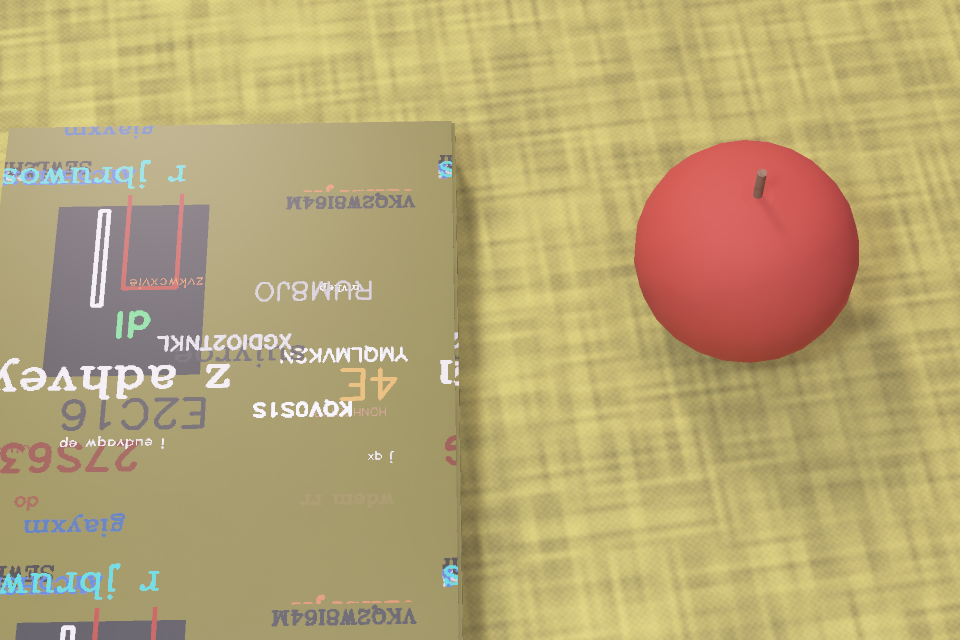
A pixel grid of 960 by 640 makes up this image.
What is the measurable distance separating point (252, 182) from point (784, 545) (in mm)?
179

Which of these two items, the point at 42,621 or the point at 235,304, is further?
the point at 235,304

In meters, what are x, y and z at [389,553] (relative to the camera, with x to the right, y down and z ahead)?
(-0.023, 0.060, 0.524)

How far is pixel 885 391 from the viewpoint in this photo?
57.0 cm

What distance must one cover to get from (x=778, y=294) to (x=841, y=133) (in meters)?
0.100

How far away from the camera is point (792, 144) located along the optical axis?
61.2cm

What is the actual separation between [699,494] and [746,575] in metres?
0.026

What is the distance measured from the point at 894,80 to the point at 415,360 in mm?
181

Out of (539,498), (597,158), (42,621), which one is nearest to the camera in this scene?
(42,621)

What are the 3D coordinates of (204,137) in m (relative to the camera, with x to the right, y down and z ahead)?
(-0.079, -0.052, 0.589)

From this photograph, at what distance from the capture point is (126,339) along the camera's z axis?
0.556 metres

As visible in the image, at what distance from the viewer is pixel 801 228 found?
53.4 cm

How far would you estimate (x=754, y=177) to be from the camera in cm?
53.9

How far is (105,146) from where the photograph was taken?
588 millimetres

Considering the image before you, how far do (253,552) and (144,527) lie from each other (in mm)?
29

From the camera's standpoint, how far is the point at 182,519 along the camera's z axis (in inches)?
20.83

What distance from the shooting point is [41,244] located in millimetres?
571

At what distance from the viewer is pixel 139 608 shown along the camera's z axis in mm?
517

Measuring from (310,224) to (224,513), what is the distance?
9.0cm

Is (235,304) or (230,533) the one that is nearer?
(230,533)

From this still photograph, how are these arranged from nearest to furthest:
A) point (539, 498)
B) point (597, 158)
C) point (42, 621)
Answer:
point (42, 621), point (539, 498), point (597, 158)

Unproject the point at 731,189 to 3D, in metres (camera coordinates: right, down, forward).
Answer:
(0.066, -0.034, 0.538)

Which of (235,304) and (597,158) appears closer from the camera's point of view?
(235,304)
